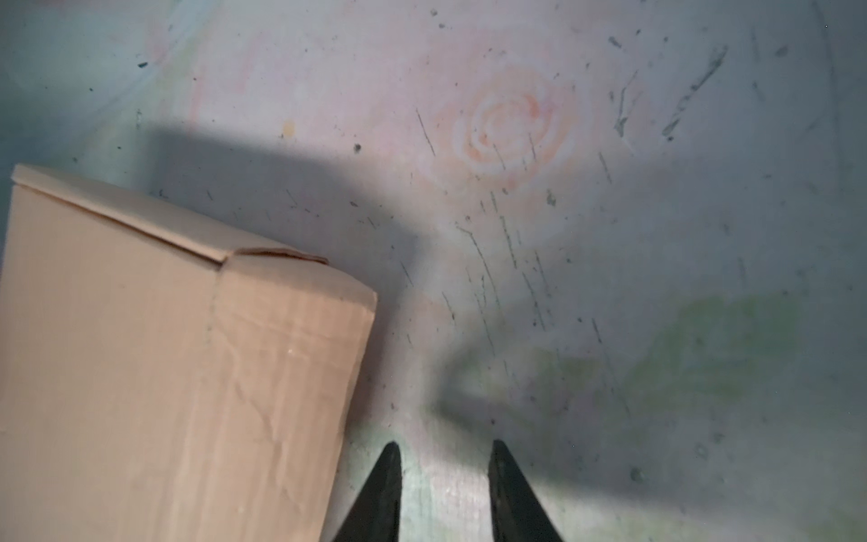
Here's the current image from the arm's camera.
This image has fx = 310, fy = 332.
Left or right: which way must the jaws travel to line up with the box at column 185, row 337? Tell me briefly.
Left!
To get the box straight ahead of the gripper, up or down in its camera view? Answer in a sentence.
It has to go up to point at the box.
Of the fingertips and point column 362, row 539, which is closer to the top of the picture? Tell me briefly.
The fingertips are nearer the top of the picture than point column 362, row 539.
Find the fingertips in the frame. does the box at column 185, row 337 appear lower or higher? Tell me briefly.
In the frame, the box at column 185, row 337 appears higher than the fingertips.
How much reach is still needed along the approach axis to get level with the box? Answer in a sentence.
I'd say 0.7 cm.
